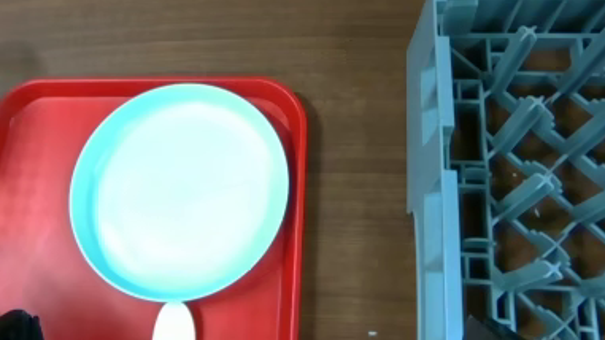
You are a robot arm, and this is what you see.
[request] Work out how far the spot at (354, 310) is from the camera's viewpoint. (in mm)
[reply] Approximately 398mm.
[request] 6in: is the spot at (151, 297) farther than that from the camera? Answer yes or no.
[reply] Yes.
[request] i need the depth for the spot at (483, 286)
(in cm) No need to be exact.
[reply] Approximately 39cm.
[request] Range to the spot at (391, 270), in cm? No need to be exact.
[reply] Approximately 41cm.
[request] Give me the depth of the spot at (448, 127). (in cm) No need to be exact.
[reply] Approximately 33cm.
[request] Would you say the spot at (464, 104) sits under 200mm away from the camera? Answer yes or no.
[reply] No.
